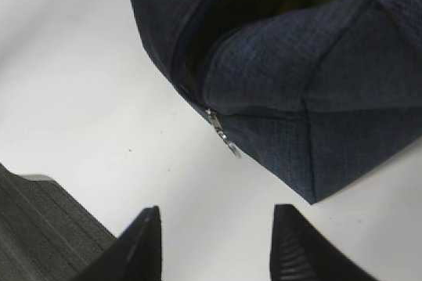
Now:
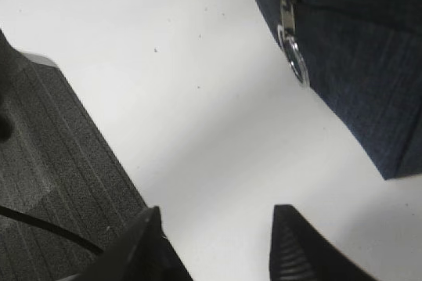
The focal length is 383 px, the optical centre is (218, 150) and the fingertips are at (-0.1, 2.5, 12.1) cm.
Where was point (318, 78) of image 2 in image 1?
[249, 149]
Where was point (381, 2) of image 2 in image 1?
[263, 108]
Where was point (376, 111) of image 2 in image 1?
[286, 164]
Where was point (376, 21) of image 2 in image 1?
[265, 117]
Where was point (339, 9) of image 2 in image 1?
[242, 114]
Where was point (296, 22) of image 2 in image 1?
[221, 123]
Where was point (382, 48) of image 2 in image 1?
[273, 130]
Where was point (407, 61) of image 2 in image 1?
[289, 134]
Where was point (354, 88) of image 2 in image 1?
[268, 153]
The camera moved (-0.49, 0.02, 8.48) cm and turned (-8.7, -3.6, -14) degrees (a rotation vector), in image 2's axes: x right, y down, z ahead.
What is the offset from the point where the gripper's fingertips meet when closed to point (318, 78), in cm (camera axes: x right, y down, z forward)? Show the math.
Same point in image 1: (249, 149)
Lens distortion: small
Corrected for the turn = (249, 149) rotated by (8.7, 3.6, 14) degrees = (280, 101)
Shift in x = 280 − 318 = -38 px
Pixels from centre = 280 − 218 = 62 px
Depth = (focal length × move right − pixels from centre × move ahead) ÷ shift = (383 × (-0.49) − 62 × 8.48) ÷ (-38) = (-187.67 − 525.76) ÷ (-38) = -713.43 ÷ (-38) = 18.8 cm
Right of the camera = (x − centre x) × depth ÷ focal length = (318 − 218) × 18.8 ÷ 383 = 4.9 cm
Down from the camera = (y − centre y) × depth ÷ focal length = (78 − 150) × 18.8 ÷ 383 = -3.5 cm
Offset = (right, down, depth) − fingertips = (4.9, -3.5, 18.8) − (-0.1, 2.5, 12.1) = (5.0, -6.0, 6.7) cm
Between the fingers? no
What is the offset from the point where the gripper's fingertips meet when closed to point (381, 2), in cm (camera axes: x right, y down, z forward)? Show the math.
Same point in image 1: (263, 108)
Lens distortion: small
Corrected for the turn = (263, 108) rotated by (8.7, 3.6, 14) degrees = (305, 63)
Shift in x = 305 − 381 = -76 px
Pixels from centre = 305 − 218 = 87 px
Depth = (focal length × move right − pixels from centre × move ahead) ÷ shift = (383 × (-0.49) − 87 × 8.48) ÷ (-76) = (-187.67 − 737.76) ÷ (-76) = -925.43 ÷ (-76) = 12.2 cm
Right of the camera = (x − centre x) × depth ÷ focal length = (381 − 218) × 12.2 ÷ 383 = 5.2 cm
Down from the camera = (y − centre y) × depth ÷ focal length = (2 − 150) × 12.2 ÷ 383 = -4.7 cm
Offset = (right, down, depth) − fingertips = (5.2, -4.7, 12.2) − (-0.1, 2.5, 12.1) = (5.3, -7.2, 0.1) cm
Between the fingers? no
